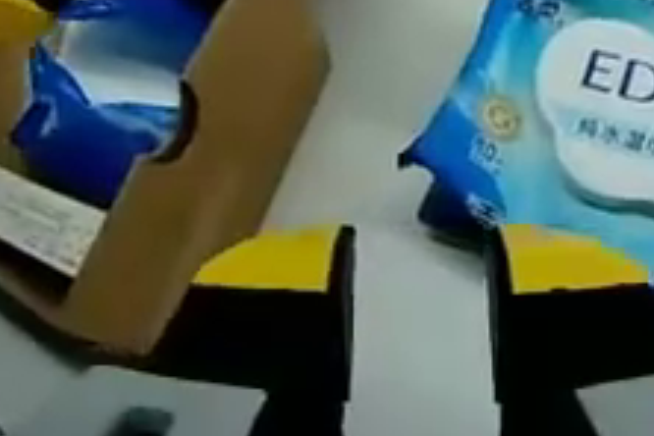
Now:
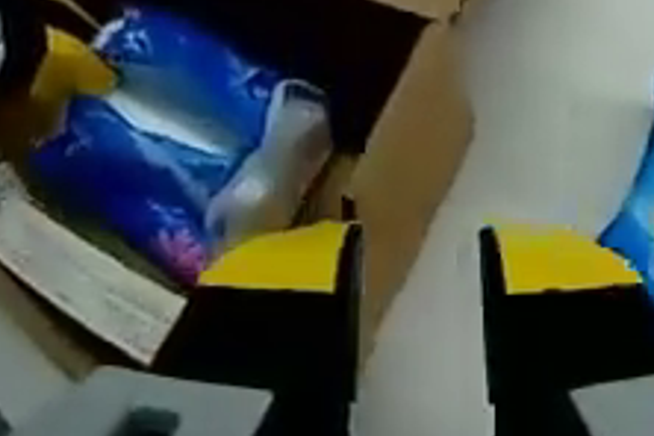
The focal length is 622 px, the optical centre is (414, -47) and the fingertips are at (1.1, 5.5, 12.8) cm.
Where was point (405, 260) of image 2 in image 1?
[266, 169]
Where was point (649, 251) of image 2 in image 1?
[473, 141]
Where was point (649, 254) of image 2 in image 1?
[473, 143]
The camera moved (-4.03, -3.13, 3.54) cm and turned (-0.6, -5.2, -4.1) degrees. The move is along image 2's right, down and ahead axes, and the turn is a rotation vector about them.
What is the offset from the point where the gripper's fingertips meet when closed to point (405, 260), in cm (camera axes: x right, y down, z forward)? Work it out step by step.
Same point in image 1: (266, 169)
Lens distortion: too large to triangulate
Depth ≈ 21.1 cm
Right of the camera ≈ -0.3 cm
Down from the camera ≈ 11.4 cm
Offset = (right, down, depth) - fingertips = (-0.3, 11.4, 21.1) - (1.1, 5.5, 12.8) = (-1.4, 5.9, 8.3) cm
Between the fingers? no
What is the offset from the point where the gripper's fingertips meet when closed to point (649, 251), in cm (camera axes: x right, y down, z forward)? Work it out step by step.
Same point in image 1: (473, 141)
Lens distortion: too large to triangulate
Depth ≈ 17.2 cm
Right of the camera ≈ 7.5 cm
Down from the camera ≈ 9.5 cm
Offset = (right, down, depth) - fingertips = (7.5, 9.5, 17.2) - (1.1, 5.5, 12.8) = (6.4, 4.0, 4.4) cm
Between the fingers? no
